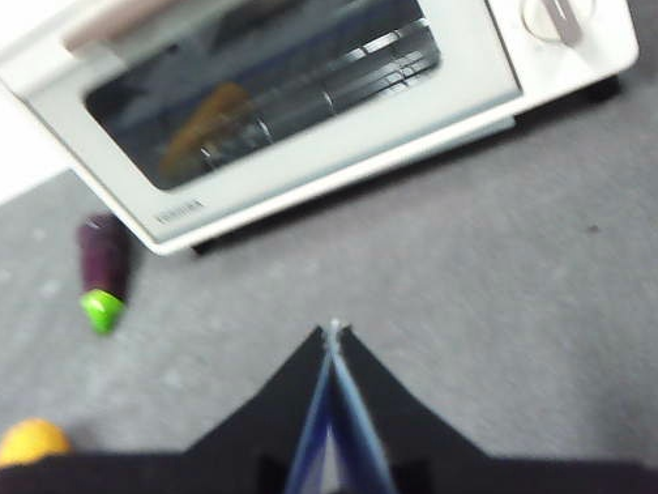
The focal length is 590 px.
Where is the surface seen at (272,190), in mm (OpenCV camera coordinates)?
(-40, -40, 416)

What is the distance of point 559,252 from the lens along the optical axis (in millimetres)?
298

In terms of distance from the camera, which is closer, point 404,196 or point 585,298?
point 585,298

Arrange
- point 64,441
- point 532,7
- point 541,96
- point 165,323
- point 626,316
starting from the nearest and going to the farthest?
point 626,316 < point 532,7 < point 541,96 < point 64,441 < point 165,323

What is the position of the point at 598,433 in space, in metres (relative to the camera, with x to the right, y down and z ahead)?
(0.103, 0.071, 0.227)

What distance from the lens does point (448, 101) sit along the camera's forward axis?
35.6 cm

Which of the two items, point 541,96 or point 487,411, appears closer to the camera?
point 487,411

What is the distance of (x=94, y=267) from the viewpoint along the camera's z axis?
505 millimetres

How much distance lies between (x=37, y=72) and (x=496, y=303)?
0.308 m

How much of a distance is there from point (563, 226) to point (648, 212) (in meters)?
0.040

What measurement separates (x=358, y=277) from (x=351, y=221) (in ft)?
0.196

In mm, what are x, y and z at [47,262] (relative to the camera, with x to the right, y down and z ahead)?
(-309, 16, 654)

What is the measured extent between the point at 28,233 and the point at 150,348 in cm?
43.3

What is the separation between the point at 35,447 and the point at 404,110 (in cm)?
29.7

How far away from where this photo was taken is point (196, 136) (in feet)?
1.291

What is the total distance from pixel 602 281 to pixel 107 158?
0.323m

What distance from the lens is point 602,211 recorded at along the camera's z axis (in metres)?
0.303

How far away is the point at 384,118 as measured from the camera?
0.369 metres

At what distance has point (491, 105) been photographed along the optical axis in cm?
35.5

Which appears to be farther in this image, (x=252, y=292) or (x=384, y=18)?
(x=252, y=292)

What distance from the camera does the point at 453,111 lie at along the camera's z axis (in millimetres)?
361

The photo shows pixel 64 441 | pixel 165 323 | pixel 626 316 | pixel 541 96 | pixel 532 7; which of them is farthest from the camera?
pixel 165 323

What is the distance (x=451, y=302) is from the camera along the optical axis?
31.1 cm
